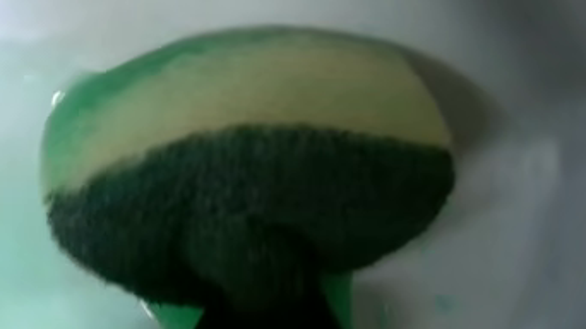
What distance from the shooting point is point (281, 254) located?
0.086 m

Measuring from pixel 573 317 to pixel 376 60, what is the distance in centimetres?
7.2

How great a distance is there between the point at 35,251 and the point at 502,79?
85 mm

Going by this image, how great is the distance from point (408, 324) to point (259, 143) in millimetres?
54

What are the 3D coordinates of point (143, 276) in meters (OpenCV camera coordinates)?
(-0.024, 0.018, 0.090)

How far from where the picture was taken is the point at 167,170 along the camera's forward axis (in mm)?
83

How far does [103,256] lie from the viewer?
8.9cm

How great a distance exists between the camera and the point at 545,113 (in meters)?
0.100

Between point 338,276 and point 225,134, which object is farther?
point 338,276

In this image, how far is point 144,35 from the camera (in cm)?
8.3

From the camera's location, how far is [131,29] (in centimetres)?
8.3

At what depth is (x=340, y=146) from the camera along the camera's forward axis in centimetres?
8.8

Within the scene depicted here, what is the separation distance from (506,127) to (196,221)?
57 mm

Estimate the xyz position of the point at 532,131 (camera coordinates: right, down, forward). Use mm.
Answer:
(43, -6, 101)

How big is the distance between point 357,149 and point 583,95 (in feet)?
0.145

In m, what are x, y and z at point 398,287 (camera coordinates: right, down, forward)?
(0.020, 0.023, 0.111)

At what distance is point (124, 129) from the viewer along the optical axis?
82 mm

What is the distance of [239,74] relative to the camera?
84 millimetres
